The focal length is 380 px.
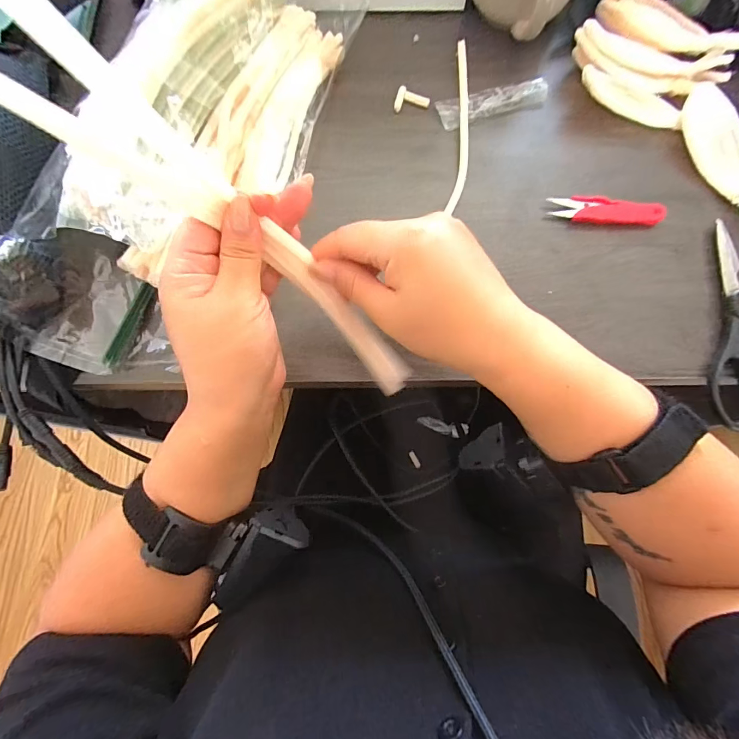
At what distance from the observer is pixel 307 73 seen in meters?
0.361

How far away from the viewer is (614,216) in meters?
0.353

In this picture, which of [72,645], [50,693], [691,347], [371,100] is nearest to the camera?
[50,693]

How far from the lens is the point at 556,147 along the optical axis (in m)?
0.384

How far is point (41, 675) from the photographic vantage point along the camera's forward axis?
21.2 centimetres

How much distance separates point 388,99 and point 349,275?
281 millimetres

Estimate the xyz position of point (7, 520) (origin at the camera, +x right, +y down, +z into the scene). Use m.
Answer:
(-0.920, 0.385, 0.969)

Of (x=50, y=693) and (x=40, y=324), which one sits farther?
(x=40, y=324)

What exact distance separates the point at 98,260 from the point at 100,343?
0.073m

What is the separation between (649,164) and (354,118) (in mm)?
299

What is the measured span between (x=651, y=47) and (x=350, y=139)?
330mm

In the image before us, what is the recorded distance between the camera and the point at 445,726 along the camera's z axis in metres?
0.180

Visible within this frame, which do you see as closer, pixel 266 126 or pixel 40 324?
pixel 40 324

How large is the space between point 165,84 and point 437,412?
17.13 inches

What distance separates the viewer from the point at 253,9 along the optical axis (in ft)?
1.084

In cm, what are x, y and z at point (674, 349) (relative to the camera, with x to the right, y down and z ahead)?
(26.2, -1.7, 32.7)

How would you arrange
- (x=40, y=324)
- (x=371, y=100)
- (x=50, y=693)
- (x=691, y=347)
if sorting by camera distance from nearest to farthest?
(x=50, y=693) → (x=40, y=324) → (x=691, y=347) → (x=371, y=100)

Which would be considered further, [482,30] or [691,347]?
[482,30]

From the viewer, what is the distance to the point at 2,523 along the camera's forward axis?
0.964 meters

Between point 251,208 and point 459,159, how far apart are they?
251 millimetres

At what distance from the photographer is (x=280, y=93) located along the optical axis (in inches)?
13.77

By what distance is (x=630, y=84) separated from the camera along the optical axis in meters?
0.375

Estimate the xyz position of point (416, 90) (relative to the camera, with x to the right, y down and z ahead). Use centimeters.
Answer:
(4.9, -28.7, 39.2)
